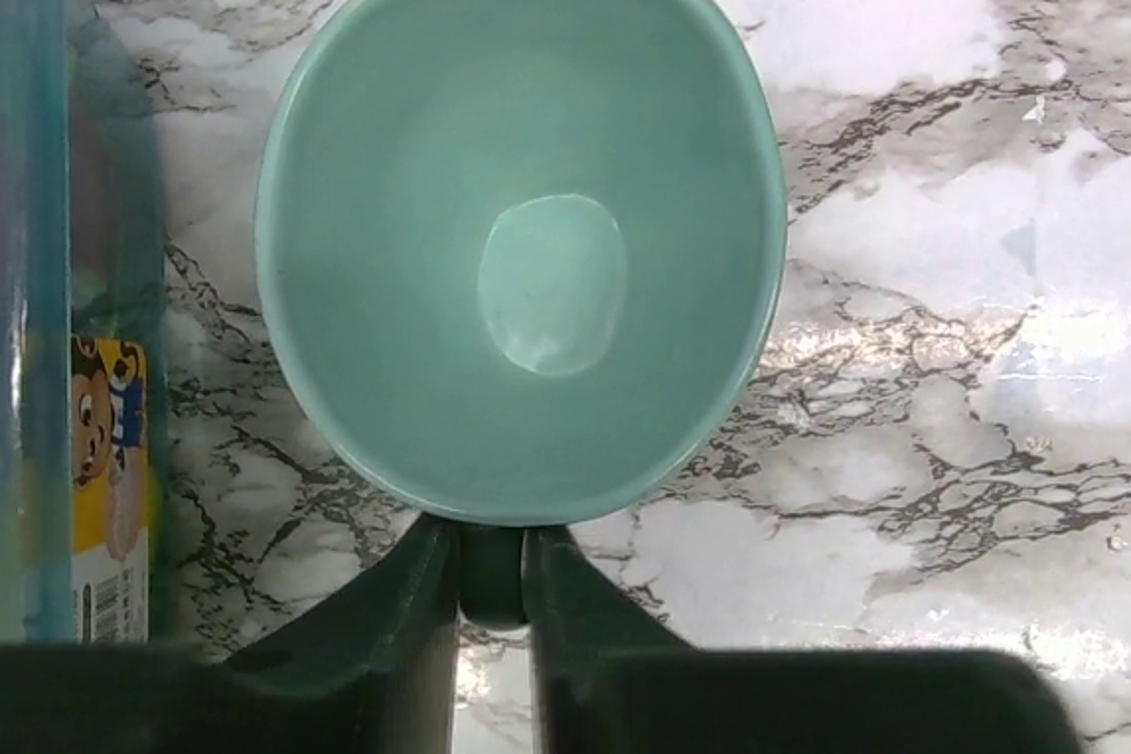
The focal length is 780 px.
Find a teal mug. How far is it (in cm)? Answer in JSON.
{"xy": [520, 212], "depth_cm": 16.4}
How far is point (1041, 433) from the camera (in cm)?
17.6
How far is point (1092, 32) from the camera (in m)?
0.17
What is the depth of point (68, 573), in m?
0.12
